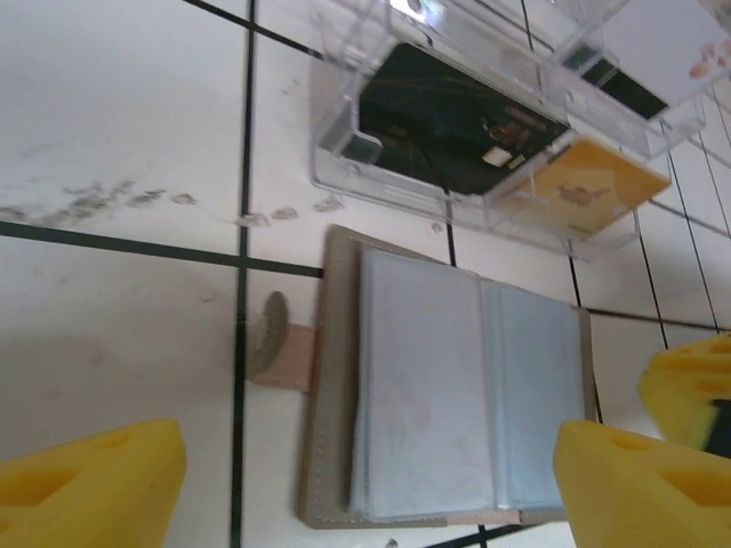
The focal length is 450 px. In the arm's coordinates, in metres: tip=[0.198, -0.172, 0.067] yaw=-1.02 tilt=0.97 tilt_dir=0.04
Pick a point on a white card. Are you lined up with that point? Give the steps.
White card: at (674, 34)
Spot straight below the gripper: (258, 439)
Gap right in the picture ~ 0.144 m
Gap up in the picture ~ 0.171 m
Picture right, in the arm's axes = (cos(yaw), sin(yaw)) = (cos(-1.02), sin(-1.02)) = (0.523, -0.852)
Picture up, in the arm's axes = (-sin(yaw), cos(yaw)) = (0.852, 0.523)
Move = gap right * picture right + gap up * picture up = 0.144 * (0.523, -0.852) + 0.171 * (0.852, 0.523) = (0.221, -0.033) m
New position = tip + move = (0.198, -0.172) + (0.221, -0.033) = (0.419, -0.205) m
Length of the move = sqrt(0.221**2 + (-0.033)**2) = 0.223 m
Lined up (within 0.02 m)? 0.223 >= 0.02, so no
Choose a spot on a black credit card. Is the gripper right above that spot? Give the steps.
Black credit card: at (457, 120)
Spot straight below the gripper: (258, 439)
Gap right in the picture ~ 0.054 m
Gap up in the picture ~ 0.117 m
Picture right, in the arm's axes = (cos(yaw), sin(yaw)) = (cos(-1.02), sin(-1.02)) = (0.523, -0.852)
Picture up, in the arm's axes = (-sin(yaw), cos(yaw)) = (0.852, 0.523)
Move = gap right * picture right + gap up * picture up = 0.054 * (0.523, -0.852) + 0.117 * (0.852, 0.523) = (0.128, 0.015) m
New position = tip + move = (0.198, -0.172) + (0.128, 0.015) = (0.326, -0.157) m
Length of the move = sqrt(0.128**2 + 0.015**2) = 0.129 m
Lined up (within 0.02 m)? 0.129 >= 0.02, so no
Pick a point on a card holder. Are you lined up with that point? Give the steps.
Card holder: at (457, 400)
Spot straight below the gripper: (258, 439)
Gap right in the picture ~ 0.076 m
Gap up in the picture ~ 0.014 m
Picture right, in the arm's axes = (cos(yaw), sin(yaw)) = (cos(-1.02), sin(-1.02)) = (0.523, -0.852)
Picture up, in the arm's axes = (-sin(yaw), cos(yaw)) = (0.852, 0.523)
Move = gap right * picture right + gap up * picture up = 0.076 * (0.523, -0.852) + 0.014 * (0.852, 0.523) = (0.052, -0.057) m
New position = tip + move = (0.198, -0.172) + (0.052, -0.057) = (0.250, -0.229) m
Length of the move = sqrt(0.052**2 + (-0.057)**2) = 0.077 m
Lined up (within 0.02 m)? 0.077 >= 0.02, so no
